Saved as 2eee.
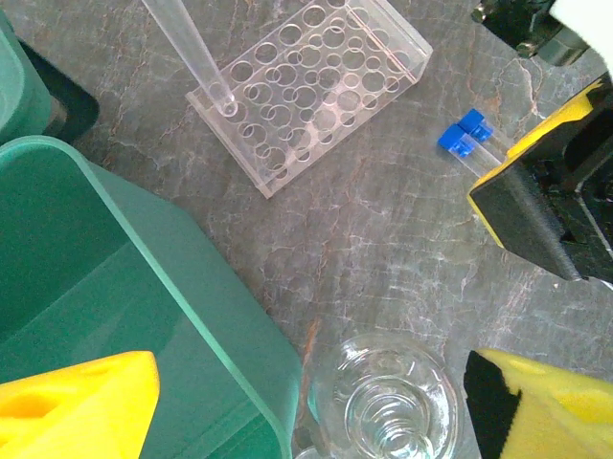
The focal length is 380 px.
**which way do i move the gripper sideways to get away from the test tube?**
right

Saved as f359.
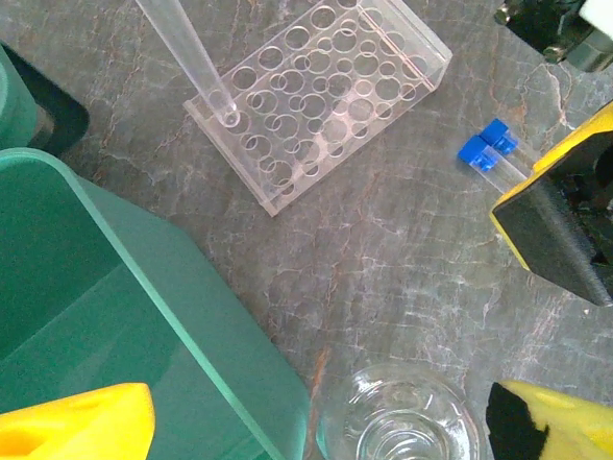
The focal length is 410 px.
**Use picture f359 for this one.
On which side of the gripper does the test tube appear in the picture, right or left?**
left

